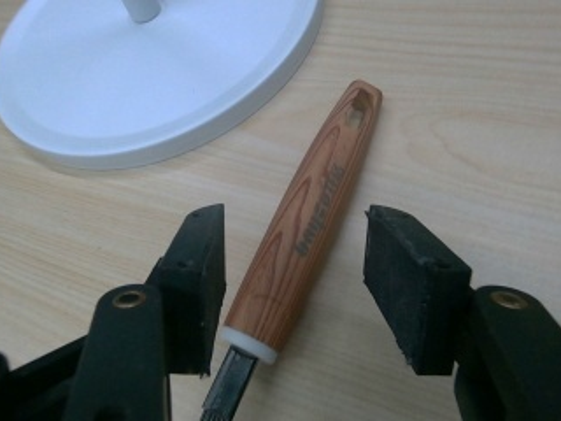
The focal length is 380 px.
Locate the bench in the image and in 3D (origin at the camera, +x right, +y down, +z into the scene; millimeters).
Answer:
(525, 113), at (101, -40, 161)

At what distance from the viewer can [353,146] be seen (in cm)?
15.2

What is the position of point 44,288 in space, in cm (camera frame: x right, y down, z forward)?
(-10.7, 3.5, 16.7)

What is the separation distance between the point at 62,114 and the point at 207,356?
0.182 meters

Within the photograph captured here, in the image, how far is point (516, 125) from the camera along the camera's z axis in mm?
160

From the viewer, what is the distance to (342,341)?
13.5cm

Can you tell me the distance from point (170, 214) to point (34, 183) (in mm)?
87

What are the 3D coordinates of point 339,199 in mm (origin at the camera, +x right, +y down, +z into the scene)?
(22, -4, 143)

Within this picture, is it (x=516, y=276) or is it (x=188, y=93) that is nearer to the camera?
(x=516, y=276)

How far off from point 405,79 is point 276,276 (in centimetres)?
11.6

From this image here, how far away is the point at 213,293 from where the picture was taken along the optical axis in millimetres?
80

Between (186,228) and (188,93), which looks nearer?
(186,228)

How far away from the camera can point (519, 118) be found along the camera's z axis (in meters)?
0.161

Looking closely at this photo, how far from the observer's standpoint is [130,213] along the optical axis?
0.176 m

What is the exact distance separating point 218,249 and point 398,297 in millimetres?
41

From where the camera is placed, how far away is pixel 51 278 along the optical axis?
16.9cm

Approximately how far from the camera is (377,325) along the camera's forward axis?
0.135 meters

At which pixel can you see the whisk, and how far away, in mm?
(305,232), 134 mm

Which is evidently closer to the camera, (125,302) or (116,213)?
(125,302)
